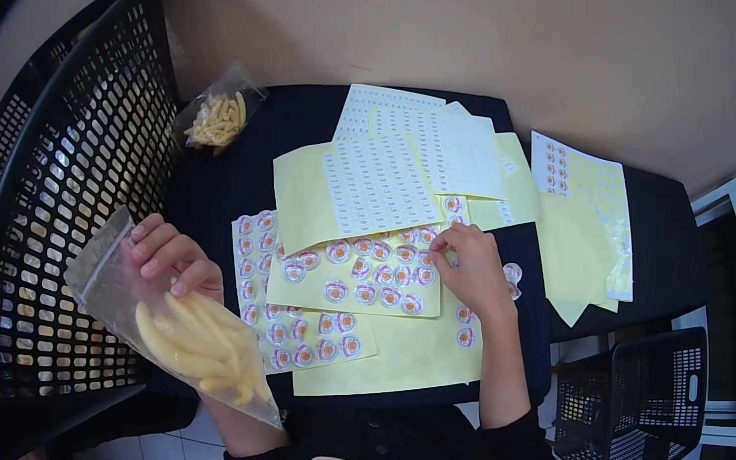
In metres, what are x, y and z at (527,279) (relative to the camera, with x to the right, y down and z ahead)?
(0.220, 0.065, 0.381)

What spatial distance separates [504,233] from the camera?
415 millimetres

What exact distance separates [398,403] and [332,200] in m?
0.266

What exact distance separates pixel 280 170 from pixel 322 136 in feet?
0.278

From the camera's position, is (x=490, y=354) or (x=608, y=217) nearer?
(x=490, y=354)

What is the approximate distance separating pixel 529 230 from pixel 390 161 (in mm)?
231

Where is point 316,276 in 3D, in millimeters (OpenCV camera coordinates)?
(-62, 55, 361)

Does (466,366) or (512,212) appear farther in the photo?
(512,212)

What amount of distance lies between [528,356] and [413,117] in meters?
0.400

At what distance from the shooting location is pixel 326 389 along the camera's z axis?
316mm

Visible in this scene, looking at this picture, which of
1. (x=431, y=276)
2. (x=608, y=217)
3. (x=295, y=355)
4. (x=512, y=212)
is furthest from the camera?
(x=608, y=217)

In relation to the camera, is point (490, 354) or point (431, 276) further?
point (431, 276)

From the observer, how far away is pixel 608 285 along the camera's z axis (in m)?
0.450

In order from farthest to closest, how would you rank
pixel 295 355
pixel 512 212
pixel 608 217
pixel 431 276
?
pixel 608 217 > pixel 512 212 > pixel 431 276 > pixel 295 355

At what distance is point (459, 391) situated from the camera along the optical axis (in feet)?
1.068

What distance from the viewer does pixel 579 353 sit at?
1.197 m

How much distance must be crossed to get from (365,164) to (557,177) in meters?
0.402

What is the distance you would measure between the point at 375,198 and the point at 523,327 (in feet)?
0.855

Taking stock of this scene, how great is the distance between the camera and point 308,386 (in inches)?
12.43

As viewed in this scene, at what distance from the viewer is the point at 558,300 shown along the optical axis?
0.443 m

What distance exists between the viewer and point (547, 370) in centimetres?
34.2

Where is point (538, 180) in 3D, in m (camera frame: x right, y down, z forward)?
(0.331, -0.106, 0.534)

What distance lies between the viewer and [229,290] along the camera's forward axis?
1.230 feet
